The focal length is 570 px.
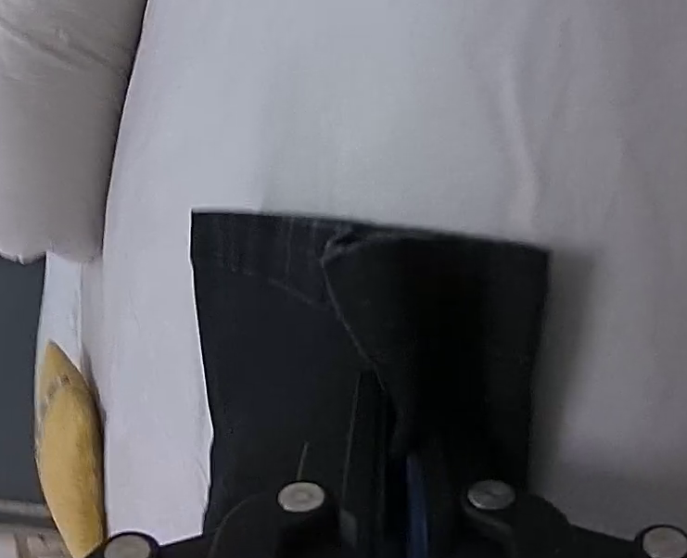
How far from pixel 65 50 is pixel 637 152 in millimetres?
850

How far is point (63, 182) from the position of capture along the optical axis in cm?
79.0

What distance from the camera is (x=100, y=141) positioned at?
2.647 ft

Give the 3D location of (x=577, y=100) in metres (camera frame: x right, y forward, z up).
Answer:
(0.061, 0.134, 0.046)

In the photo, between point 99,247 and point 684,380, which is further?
point 99,247

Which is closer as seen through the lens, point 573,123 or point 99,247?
point 573,123

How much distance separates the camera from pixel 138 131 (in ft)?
2.235

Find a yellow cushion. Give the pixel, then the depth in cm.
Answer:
(71,456), 91.0 cm

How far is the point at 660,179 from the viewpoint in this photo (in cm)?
11.4

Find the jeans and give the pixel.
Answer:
(294, 317)

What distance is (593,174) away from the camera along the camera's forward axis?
129 millimetres

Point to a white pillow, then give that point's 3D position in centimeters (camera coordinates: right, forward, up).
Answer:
(34, 95), at (-47.5, 73.5, 26.5)

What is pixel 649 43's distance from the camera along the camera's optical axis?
0.379 feet

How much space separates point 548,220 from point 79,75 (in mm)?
822

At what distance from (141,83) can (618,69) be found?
2.369 ft

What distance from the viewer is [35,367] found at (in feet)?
5.303

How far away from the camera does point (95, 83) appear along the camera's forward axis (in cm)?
77.4

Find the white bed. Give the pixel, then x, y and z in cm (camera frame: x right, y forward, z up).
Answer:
(526, 11), at (5.4, 14.9, 7.9)

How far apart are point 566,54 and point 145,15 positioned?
2.774 feet

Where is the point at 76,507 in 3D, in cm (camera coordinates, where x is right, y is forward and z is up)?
(-50.5, 92.0, -43.5)
